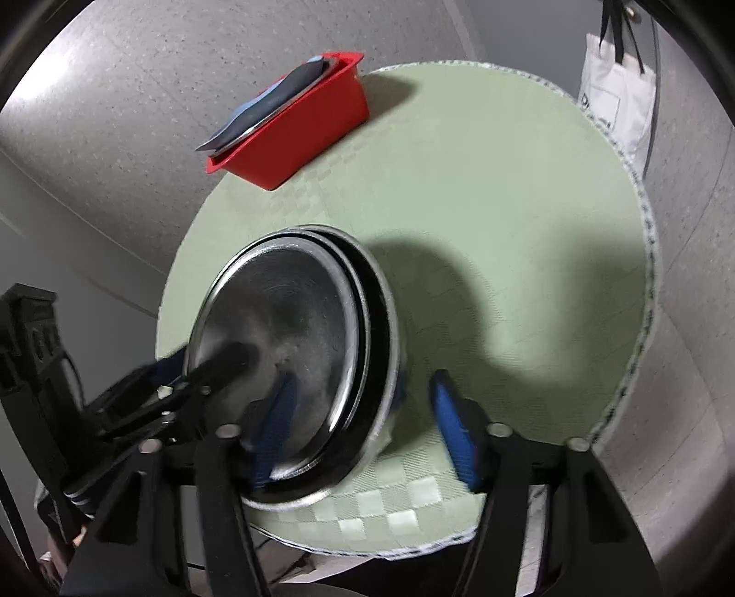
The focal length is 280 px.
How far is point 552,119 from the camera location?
0.159 meters

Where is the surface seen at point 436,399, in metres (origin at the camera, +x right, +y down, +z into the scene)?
(0.027, 0.036, 0.101)

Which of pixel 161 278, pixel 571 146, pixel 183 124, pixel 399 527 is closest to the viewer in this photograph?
pixel 399 527

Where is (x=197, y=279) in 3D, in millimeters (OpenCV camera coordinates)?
(-214, -33, 313)

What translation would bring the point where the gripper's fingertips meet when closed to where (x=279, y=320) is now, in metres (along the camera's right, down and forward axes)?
(-0.047, -0.029, 0.018)

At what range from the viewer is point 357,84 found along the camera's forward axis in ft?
0.742

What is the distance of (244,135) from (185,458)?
271 mm

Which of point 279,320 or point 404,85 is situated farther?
point 404,85

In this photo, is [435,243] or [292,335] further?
[435,243]

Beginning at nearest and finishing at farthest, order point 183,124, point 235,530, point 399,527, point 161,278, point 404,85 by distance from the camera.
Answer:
point 235,530, point 399,527, point 404,85, point 183,124, point 161,278

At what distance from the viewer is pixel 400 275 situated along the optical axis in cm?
17.5

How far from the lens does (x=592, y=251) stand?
0.379 ft

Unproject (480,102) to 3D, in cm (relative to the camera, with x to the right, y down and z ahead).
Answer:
(11.3, -20.0, 20.6)

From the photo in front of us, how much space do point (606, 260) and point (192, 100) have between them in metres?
1.200

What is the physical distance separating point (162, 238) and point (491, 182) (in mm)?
1383

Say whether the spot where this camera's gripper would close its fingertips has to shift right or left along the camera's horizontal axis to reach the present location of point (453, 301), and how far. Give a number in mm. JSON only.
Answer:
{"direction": "right", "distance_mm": 47}

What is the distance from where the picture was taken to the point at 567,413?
0.097 meters

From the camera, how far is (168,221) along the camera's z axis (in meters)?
1.006

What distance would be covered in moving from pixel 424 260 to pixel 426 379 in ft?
0.238

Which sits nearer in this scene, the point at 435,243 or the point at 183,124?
the point at 435,243

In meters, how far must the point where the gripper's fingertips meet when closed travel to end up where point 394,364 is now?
0.036

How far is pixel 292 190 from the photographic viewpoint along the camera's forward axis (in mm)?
281

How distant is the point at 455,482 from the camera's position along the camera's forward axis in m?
0.108

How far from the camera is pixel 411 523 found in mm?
107

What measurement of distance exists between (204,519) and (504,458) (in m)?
0.076

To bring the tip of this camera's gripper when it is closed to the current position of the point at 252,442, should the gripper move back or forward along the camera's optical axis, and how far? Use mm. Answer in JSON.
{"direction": "back", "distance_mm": 61}

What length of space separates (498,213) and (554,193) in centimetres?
4.3
